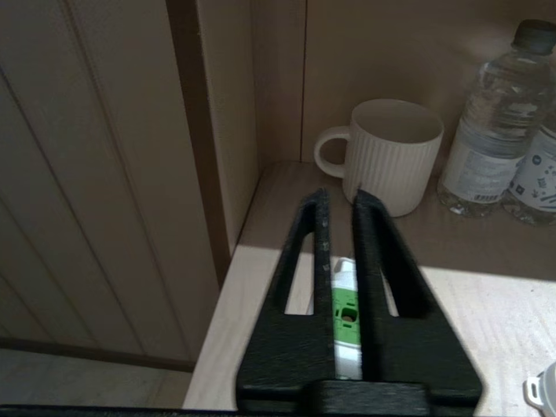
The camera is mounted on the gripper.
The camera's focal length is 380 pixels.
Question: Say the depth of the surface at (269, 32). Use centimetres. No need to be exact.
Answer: It's roughly 39 cm from the lens.

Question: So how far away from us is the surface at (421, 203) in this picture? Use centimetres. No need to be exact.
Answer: Depth: 42 cm.

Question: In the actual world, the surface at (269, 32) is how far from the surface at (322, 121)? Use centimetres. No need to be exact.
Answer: Around 12 cm.

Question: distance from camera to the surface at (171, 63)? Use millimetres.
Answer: It's 312 mm away.

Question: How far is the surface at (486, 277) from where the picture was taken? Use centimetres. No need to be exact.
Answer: Maybe 34 cm.

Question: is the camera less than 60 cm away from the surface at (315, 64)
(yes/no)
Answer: yes

